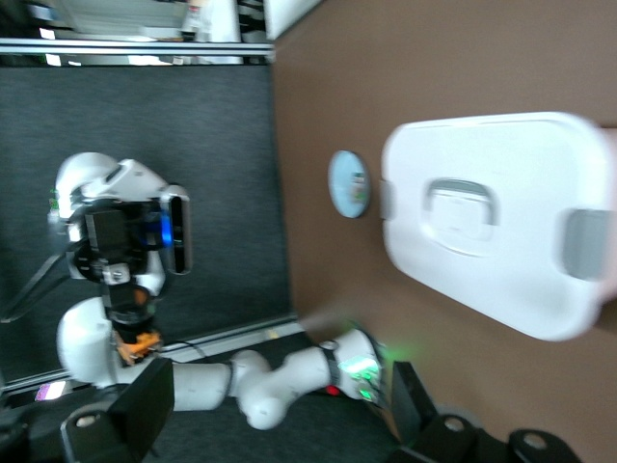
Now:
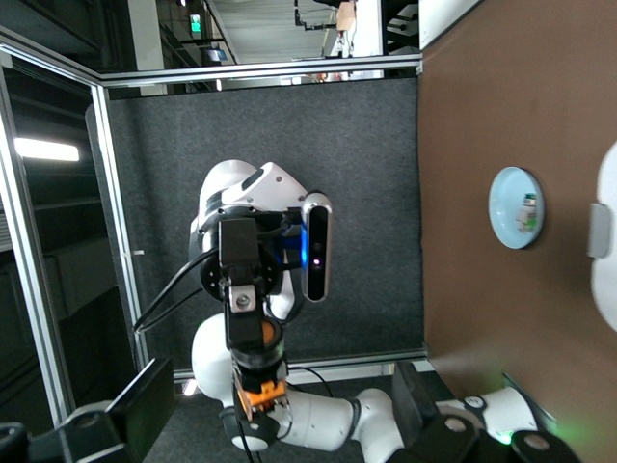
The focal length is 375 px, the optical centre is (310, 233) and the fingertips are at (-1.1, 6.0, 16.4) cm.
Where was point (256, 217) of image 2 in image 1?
[122, 208]
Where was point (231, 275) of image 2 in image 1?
[106, 256]
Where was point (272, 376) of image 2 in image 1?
[147, 330]
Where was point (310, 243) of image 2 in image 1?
[173, 226]
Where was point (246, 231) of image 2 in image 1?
[114, 221]
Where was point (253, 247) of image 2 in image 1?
[120, 233]
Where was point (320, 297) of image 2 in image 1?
[183, 270]
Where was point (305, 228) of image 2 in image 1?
[166, 214]
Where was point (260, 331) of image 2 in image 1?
[133, 295]
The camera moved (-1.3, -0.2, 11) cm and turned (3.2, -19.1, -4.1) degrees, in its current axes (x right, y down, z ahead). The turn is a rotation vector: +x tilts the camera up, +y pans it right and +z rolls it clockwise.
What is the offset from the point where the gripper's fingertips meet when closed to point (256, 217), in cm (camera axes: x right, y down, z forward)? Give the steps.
Same point in image 1: (122, 208)
Lens distortion: small
With the camera's turn undone = (122, 208) rotated by (-3.2, 19.1, 4.1) degrees = (262, 223)
Disparity in x = 262 - 256 = 6 px, too small to triangulate
Depth by eye ≈ 35.9 cm
Right of the camera = (x - centre x) · depth / focal length = (256 - 310) · 35.9 / 375 = -5.2 cm
Down from the camera = (y - centre y) · depth / focal length = (217 - 233) · 35.9 / 375 = -1.5 cm
From the fingertips = (right, down, depth) - fingertips = (-5.2, -1.5, 35.9) - (-1.1, 6.0, 16.4) = (-4.1, -7.5, 19.5) cm
Between the fingers? no
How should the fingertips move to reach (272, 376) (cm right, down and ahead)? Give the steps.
Same point in image 1: (147, 330)
Lens distortion: small
With the camera's turn undone = (147, 330) rotated by (-3.2, 19.1, 4.1) degrees = (273, 337)
Disparity in y = 337 - 376 = -39 px
Pixels from centre = 337 - 233 = 104 px
Depth = (focal length · move down - pixels from centre · move ahead) / disparity = (375 · (-0.2) - 104 · 11) / (-39) = (-75 - 1144) / (-39) = -1219 / (-39) = 31.3 cm
Right of the camera = (x - centre x) · depth / focal length = (272 - 310) · 31.3 / 375 = -3.2 cm
Down from the camera = (y - centre y) · depth / focal length = (376 - 233) · 31.3 / 375 = 11.9 cm
From the fingertips = (right, down, depth) - fingertips = (-3.2, 11.9, 31.3) - (-1.1, 6.0, 16.4) = (-2.1, 5.9, 14.9) cm
Between the fingers? no
